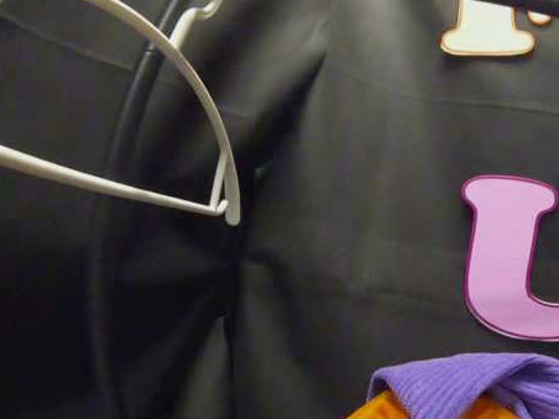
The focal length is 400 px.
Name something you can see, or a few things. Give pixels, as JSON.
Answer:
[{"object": "empty white hanger", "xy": [48, 103]}]

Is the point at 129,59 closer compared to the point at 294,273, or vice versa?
the point at 129,59

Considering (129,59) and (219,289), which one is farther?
(219,289)

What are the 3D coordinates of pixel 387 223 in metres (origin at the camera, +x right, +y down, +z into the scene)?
(0.156, 0.023, 0.557)

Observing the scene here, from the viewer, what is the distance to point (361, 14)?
63.4 cm

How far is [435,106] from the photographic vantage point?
0.566m

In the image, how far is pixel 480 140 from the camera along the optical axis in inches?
20.94

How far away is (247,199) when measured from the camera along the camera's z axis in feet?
1.954

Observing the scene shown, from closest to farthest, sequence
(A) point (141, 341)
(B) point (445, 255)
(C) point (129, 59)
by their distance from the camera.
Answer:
(C) point (129, 59), (A) point (141, 341), (B) point (445, 255)

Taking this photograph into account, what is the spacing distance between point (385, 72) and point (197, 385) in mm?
627

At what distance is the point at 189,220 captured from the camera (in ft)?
1.651

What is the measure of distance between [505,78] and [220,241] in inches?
20.79

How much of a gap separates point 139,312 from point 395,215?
15.09 inches

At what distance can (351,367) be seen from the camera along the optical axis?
0.525m

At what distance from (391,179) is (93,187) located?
1.527 ft

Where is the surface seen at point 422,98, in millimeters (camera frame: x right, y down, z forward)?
(219, -204, 576)

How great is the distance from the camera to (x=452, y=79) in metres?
0.563

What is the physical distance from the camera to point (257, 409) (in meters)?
0.545
